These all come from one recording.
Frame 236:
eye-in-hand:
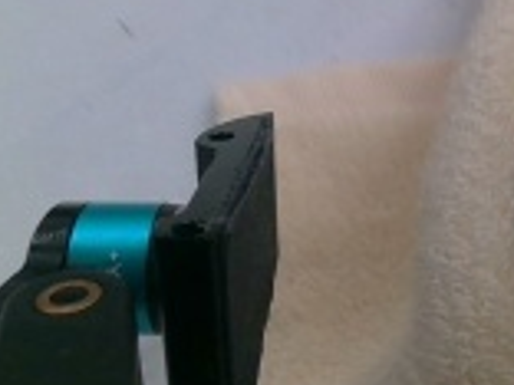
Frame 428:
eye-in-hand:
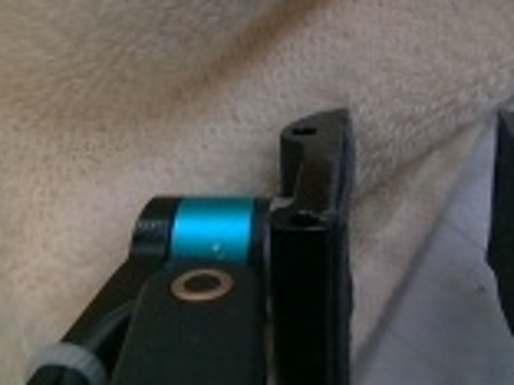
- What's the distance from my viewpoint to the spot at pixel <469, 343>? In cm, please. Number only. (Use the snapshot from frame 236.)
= 8.9
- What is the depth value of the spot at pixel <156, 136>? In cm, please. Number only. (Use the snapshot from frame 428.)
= 12.2
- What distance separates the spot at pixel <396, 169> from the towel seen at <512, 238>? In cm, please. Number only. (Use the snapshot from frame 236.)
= 6.3
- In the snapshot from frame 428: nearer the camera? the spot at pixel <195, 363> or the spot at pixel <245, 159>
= spot at pixel <195, 363>
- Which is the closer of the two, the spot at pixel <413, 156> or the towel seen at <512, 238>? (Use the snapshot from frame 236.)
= towel seen at <512, 238>
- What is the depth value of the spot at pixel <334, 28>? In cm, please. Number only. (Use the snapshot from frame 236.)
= 17.5
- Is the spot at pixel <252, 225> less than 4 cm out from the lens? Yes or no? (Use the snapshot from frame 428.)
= No.
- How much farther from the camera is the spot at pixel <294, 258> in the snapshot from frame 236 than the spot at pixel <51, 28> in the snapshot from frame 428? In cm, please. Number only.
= 3.7
